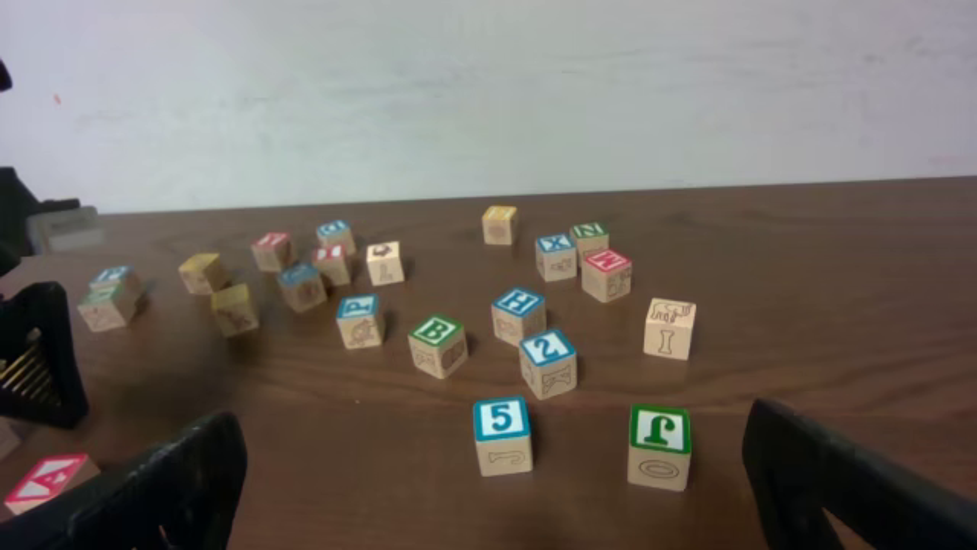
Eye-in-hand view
| forward gripper travel left to the blue-edged cube at x=521, y=306 | 247 mm |
| sideways alignment to the block at x=660, y=434 | right 90 mm |
| fingertip distance (the small cube at x=669, y=320) | 268 mm |
| the block at x=660, y=434 depth value | 255 mm |
| L/R of the blue-edged cube at x=521, y=306 w.r.t. gripper | right |
